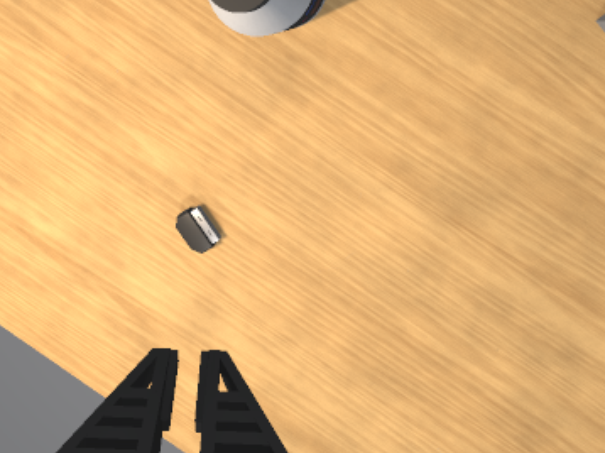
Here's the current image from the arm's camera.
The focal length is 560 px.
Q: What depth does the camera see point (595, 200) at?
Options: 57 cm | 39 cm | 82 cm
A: 39 cm
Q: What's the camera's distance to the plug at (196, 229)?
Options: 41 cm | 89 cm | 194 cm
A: 41 cm
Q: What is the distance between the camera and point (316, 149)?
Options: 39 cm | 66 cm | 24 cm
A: 39 cm
